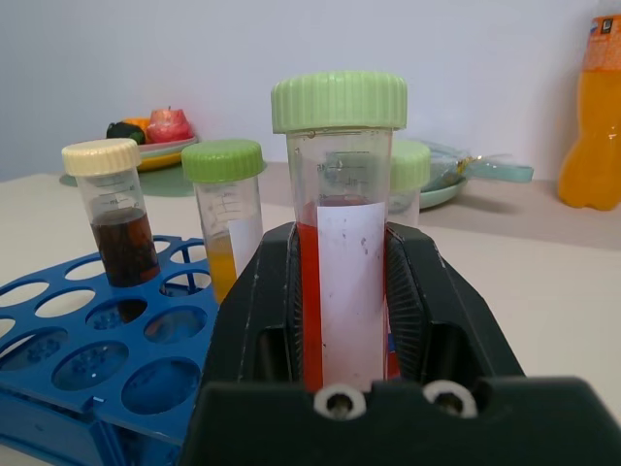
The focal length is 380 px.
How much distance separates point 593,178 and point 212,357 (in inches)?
17.02

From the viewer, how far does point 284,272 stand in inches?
3.07

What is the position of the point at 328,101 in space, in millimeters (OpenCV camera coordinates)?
(5, -28, 81)

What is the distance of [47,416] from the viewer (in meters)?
0.133

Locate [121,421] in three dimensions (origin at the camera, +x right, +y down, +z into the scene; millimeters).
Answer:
(-58, 60, 121)

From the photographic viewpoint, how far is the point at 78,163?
16.8 cm

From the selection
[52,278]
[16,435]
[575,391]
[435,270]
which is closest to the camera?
[575,391]

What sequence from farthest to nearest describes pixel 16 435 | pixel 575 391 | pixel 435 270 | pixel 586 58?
pixel 586 58
pixel 16 435
pixel 435 270
pixel 575 391

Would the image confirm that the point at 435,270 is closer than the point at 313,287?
Yes

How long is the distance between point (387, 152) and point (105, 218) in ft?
0.490

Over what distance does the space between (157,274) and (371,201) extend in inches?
6.18

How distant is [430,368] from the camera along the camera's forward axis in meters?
0.068

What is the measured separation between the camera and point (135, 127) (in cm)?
65.7

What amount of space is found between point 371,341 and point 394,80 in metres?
0.064

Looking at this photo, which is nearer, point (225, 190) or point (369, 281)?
point (369, 281)

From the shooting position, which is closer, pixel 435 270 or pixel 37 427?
pixel 435 270

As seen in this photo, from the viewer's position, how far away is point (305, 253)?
0.097 m

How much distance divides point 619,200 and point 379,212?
40.4 centimetres

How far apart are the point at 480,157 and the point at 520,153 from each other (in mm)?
94

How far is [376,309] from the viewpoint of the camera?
9.9cm

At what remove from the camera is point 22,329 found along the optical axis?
17.1 cm

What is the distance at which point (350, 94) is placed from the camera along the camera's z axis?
0.081 m

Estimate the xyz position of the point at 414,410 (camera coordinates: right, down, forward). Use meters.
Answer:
(0.015, 0.025, 0.053)
